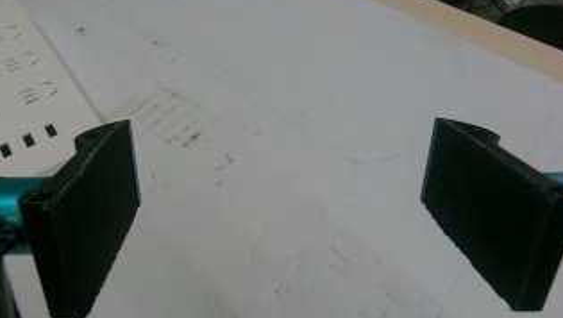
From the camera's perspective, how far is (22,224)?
0.074 m

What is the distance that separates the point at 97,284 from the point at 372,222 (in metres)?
0.190

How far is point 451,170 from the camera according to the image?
103 millimetres

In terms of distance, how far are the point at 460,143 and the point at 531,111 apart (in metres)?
0.271

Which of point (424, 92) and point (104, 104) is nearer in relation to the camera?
point (104, 104)

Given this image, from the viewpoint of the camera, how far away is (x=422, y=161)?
0.280 metres

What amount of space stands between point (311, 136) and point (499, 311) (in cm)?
15.4

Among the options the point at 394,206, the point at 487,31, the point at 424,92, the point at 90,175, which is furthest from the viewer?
the point at 487,31

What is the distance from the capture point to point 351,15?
1.294ft

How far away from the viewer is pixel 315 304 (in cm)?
21.0

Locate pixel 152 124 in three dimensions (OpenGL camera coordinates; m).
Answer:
(-0.096, 0.026, -0.283)

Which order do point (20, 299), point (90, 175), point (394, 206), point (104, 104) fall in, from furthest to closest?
point (104, 104) → point (394, 206) → point (20, 299) → point (90, 175)

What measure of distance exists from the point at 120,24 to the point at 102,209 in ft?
1.080

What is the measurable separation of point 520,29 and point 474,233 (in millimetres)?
912

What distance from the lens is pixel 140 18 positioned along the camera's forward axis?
36.9 centimetres

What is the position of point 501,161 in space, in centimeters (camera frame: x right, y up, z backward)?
(4.6, -0.1, -8.6)

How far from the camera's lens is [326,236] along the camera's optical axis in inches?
9.30

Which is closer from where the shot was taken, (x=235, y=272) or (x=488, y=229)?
(x=488, y=229)

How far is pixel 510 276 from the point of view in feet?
0.275

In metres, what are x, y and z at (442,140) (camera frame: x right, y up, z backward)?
(0.042, 0.005, -0.106)

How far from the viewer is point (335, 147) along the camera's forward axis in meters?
0.282

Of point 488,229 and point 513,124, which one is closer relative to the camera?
point 488,229

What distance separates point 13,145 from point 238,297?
16.4 cm
